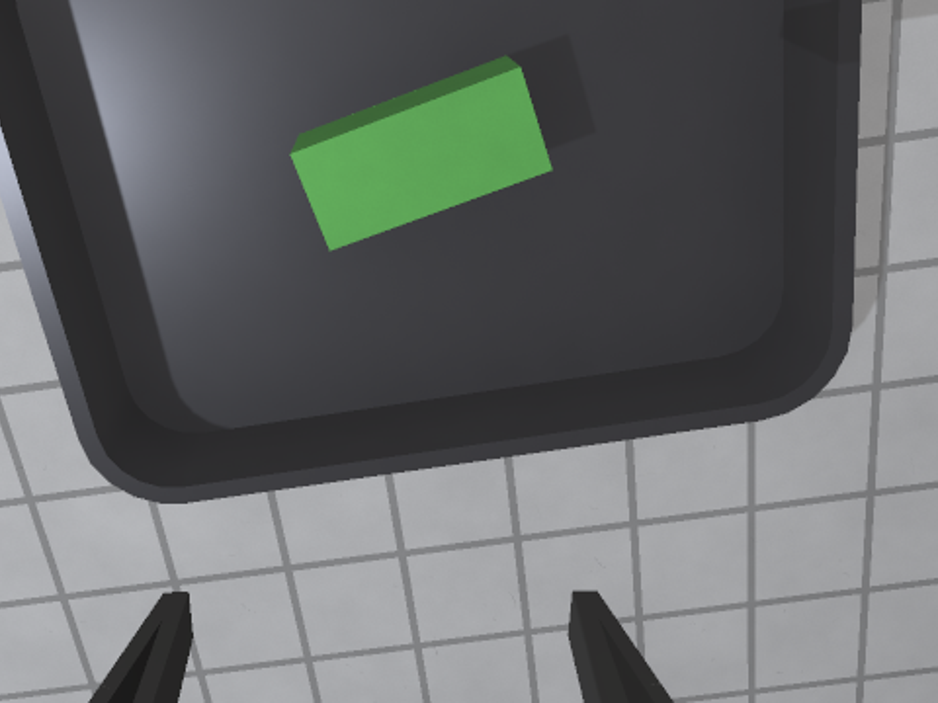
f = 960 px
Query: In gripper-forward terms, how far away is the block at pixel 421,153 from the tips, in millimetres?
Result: ~230 mm
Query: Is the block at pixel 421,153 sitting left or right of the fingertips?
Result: right
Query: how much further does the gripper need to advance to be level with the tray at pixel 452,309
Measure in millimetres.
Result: ~267 mm
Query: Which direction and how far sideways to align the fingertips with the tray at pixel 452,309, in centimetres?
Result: 2.9 cm to the right
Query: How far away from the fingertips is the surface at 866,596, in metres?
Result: ~0.409 m
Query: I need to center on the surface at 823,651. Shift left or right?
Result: right
